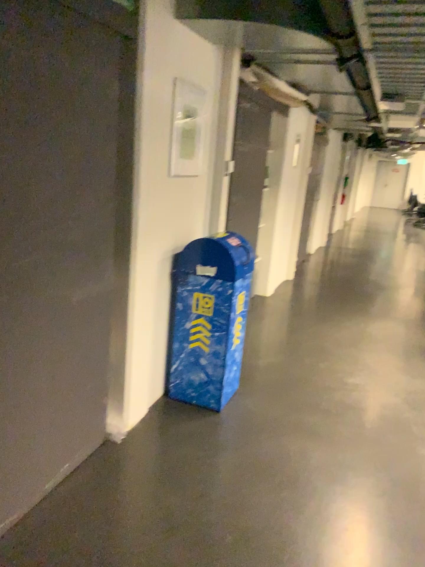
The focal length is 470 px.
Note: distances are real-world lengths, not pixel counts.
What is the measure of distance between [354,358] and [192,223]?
1.91 m

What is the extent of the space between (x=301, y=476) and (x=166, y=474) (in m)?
0.69

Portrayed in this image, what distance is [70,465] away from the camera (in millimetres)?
2299

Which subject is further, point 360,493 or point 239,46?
point 239,46

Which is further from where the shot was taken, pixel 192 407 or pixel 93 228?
pixel 192 407

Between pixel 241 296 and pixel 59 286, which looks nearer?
pixel 59 286

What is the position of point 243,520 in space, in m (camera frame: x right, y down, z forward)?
(0.14, 1.07, 2.09)

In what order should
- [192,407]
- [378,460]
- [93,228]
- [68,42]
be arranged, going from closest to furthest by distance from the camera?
[68,42]
[93,228]
[378,460]
[192,407]

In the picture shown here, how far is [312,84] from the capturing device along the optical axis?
349 cm

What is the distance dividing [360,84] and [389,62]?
826 millimetres

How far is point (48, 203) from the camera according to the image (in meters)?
1.84

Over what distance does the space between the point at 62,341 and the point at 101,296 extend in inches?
14.5

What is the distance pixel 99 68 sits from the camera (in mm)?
1999

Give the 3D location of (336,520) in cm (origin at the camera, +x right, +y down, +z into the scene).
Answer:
(57, 110, 214)

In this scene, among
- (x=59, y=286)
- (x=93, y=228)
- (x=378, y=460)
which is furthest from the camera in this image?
(x=378, y=460)

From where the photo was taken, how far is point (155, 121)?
245 cm

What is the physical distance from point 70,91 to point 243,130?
2.42 metres

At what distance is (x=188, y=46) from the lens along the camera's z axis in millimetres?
2686

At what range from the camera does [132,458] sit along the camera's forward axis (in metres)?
2.44

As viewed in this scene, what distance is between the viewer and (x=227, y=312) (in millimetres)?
2846

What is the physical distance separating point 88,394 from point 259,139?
2.92 meters

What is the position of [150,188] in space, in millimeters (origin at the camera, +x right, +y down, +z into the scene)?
(-329, -479, 2545)

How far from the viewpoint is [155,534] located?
197cm
